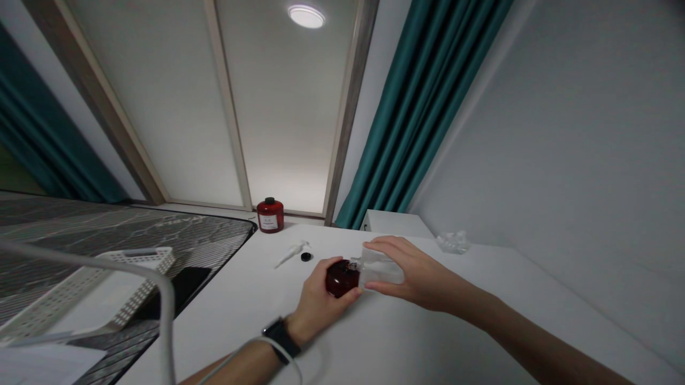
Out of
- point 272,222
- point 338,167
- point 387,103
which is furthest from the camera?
point 338,167

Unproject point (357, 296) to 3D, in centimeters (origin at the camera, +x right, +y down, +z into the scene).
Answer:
(2.2, 20.2, 25.1)

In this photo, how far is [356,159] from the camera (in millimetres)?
1183

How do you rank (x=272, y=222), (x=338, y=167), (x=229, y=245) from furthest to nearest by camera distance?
(x=338, y=167)
(x=229, y=245)
(x=272, y=222)

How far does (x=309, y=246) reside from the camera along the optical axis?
1.640 feet

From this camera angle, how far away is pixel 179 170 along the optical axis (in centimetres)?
159.2

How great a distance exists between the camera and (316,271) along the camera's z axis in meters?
0.28

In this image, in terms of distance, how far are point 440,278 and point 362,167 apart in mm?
1037

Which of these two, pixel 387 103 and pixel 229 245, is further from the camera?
pixel 387 103

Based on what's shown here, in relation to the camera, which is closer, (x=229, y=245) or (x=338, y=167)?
(x=229, y=245)

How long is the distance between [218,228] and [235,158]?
957mm

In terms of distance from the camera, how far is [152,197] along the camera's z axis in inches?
66.51

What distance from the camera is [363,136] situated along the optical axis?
1064 mm

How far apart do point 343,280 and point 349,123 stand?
1145mm

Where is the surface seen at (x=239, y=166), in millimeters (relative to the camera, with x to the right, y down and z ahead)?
(-901, -331, 1483)

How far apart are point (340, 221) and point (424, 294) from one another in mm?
1331

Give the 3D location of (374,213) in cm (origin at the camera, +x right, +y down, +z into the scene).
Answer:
(23.8, 18.1, 122.7)

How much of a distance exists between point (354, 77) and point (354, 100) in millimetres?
135

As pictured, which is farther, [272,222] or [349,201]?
[349,201]

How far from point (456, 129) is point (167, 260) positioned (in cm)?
171.2

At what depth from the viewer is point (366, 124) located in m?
1.02

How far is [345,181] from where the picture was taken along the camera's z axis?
4.325 ft

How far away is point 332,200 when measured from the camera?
4.976 ft
